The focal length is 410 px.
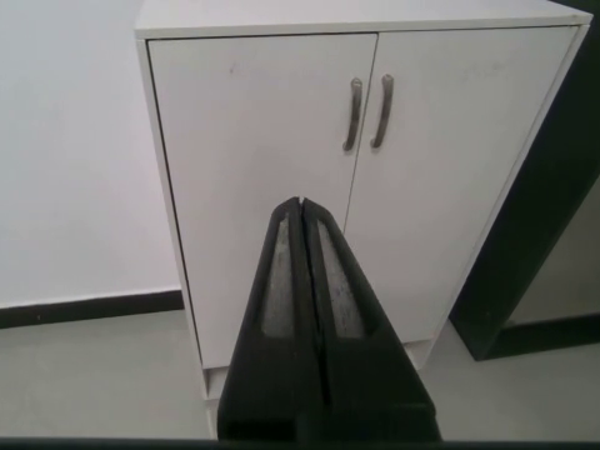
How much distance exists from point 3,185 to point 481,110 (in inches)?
30.29

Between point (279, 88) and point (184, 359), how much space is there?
0.680 metres

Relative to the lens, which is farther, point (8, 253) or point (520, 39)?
point (8, 253)

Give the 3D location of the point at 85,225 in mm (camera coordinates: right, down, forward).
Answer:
(-426, 1, 777)

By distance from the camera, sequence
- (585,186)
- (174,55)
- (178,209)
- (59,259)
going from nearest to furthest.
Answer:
(174,55) < (178,209) < (585,186) < (59,259)

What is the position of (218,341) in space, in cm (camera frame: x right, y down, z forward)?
(-13.7, 19.3, 66.5)

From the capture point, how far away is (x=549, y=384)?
0.935m

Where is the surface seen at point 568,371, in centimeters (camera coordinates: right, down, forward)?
(60.0, 33.1, 96.4)

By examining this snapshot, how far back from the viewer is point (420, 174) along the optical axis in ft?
1.794

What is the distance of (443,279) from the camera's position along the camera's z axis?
0.710m

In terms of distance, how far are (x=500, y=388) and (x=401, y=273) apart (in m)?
0.457

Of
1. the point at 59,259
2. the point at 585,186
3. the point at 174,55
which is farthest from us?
the point at 59,259

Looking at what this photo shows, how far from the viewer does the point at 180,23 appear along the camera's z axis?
0.364 m

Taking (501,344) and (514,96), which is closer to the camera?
(514,96)

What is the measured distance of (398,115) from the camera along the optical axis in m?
0.480

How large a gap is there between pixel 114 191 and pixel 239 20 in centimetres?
48.7

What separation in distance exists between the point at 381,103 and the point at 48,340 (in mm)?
879

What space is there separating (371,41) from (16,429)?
894mm

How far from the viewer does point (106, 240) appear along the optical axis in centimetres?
81.0

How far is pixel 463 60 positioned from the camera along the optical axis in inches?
18.02

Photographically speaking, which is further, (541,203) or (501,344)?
(501,344)

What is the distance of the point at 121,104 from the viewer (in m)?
0.650

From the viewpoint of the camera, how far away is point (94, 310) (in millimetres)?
912
